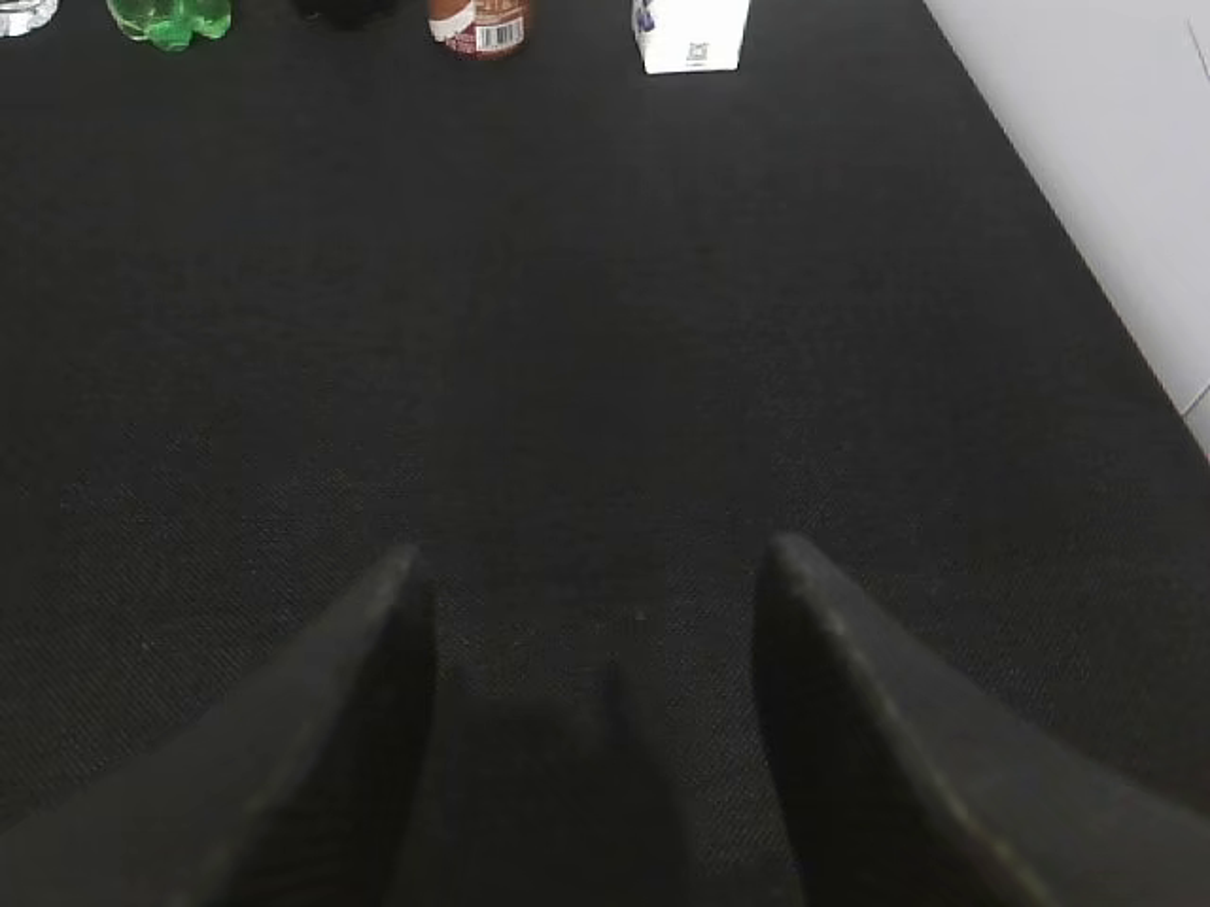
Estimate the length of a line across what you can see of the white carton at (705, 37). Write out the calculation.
Real span ≈ 5.5 cm
Opposite edges: (636, 37), (743, 37)
Span in pixels = 743 - 636 = 107 px
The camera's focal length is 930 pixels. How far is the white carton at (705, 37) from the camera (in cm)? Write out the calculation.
Distance = focal length · real span / span in pixels = 930 · 5.5 / 107 = 47.8 cm
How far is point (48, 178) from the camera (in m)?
0.410
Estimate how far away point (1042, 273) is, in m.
0.405
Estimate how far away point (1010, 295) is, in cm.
39.5
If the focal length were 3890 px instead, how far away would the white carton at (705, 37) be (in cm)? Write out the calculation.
Distance = focal length · real span / span in pixels = 3890 · 5.5 / 107 = 200.0 cm
